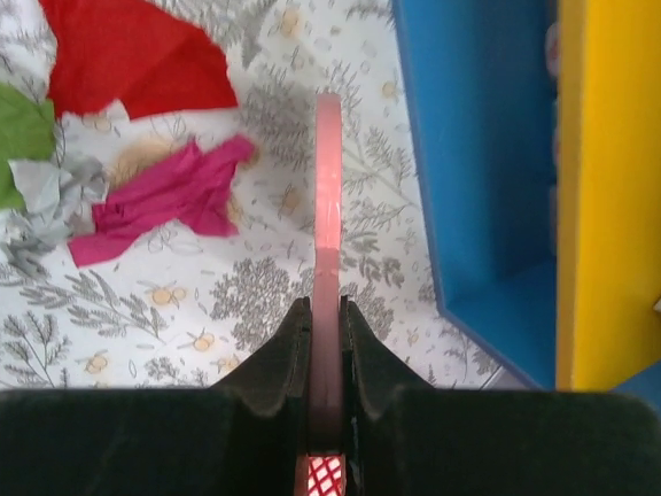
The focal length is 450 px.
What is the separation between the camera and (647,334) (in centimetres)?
26.6

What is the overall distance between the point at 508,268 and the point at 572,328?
0.154m

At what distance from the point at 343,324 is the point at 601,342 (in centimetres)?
20.5

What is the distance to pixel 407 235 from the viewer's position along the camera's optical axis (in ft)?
1.156

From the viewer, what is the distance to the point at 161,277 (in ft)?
0.950

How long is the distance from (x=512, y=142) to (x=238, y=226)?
0.213 metres

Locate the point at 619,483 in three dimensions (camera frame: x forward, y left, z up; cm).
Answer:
(3.0, -2.0, -1.6)

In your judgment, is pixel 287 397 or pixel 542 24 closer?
pixel 287 397

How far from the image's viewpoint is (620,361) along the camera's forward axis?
0.872ft

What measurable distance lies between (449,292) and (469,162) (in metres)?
0.108

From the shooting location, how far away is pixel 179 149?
0.870 feet

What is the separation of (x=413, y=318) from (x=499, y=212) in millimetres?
113

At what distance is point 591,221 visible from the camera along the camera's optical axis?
210mm

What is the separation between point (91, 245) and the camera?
26.1cm

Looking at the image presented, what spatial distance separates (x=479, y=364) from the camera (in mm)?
443

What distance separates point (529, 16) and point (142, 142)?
0.267 m

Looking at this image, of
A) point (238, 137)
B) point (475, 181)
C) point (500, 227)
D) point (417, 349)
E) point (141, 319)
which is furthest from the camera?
point (417, 349)

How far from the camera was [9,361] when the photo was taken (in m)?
0.273

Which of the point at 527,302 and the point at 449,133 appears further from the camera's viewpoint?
the point at 527,302

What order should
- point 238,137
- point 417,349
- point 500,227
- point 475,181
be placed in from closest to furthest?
point 238,137 < point 475,181 < point 500,227 < point 417,349

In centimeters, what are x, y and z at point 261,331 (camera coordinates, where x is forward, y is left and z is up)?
(33.3, 5.1, -6.1)

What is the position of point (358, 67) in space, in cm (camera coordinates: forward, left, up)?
(28.8, -1.8, 11.6)

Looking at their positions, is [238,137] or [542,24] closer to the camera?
[238,137]
